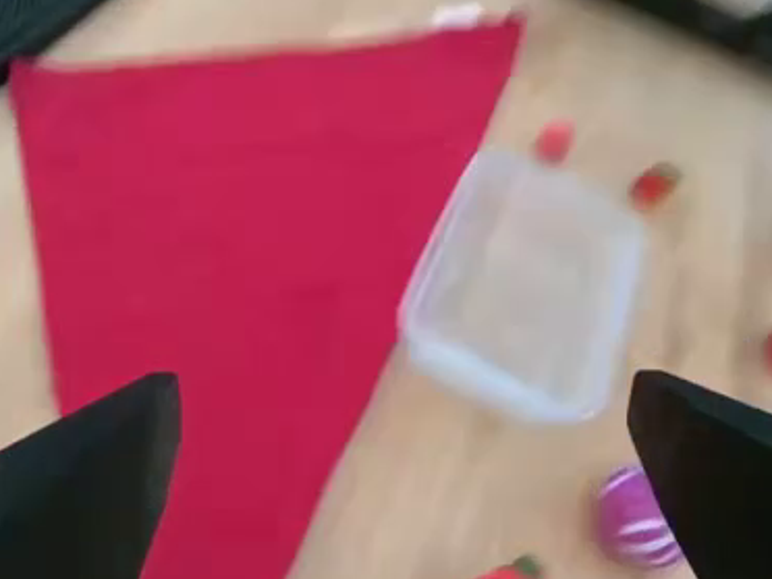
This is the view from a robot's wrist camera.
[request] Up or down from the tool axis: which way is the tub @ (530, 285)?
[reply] down
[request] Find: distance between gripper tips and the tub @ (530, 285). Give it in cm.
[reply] around 36.7 centimeters
